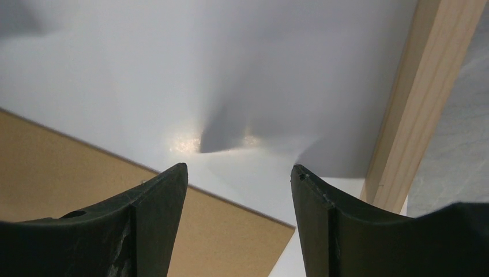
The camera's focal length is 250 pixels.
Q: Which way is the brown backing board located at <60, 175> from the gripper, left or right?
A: Left
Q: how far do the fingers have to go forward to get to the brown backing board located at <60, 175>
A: About 0.022 metres
